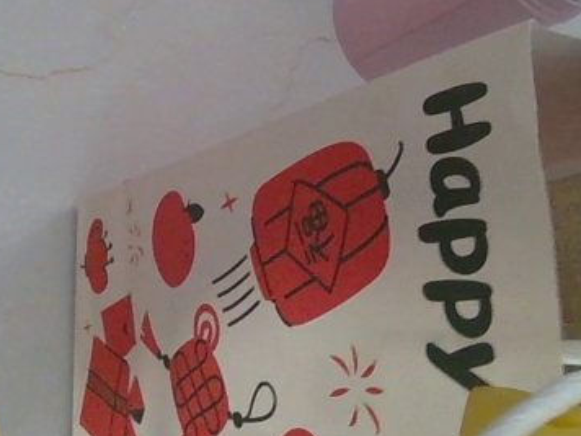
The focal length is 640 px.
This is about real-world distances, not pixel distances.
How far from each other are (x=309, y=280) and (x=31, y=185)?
22.7cm

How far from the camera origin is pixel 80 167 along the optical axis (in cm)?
35.2

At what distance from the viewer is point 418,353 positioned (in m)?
0.14

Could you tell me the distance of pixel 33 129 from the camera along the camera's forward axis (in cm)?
33.9

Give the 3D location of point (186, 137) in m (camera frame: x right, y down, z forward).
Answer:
(-0.065, -0.050, 0.397)

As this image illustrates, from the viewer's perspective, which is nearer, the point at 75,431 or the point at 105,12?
the point at 75,431

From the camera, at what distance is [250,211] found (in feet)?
0.60

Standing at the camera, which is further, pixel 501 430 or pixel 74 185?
pixel 74 185

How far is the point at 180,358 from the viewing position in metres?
0.21

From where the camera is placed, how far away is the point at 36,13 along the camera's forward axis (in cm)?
35.0

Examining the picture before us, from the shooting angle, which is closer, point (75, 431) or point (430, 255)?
point (430, 255)

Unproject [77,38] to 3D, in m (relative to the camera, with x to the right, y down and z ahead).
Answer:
(-0.126, -0.106, 0.363)

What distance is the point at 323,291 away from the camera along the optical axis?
158 millimetres

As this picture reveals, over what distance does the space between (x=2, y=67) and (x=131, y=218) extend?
0.487 ft

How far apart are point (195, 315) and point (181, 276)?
0.01 meters

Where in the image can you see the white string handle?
[544,420]

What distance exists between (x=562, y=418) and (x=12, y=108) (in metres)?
0.32

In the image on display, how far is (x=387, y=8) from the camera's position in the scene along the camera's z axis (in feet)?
1.48
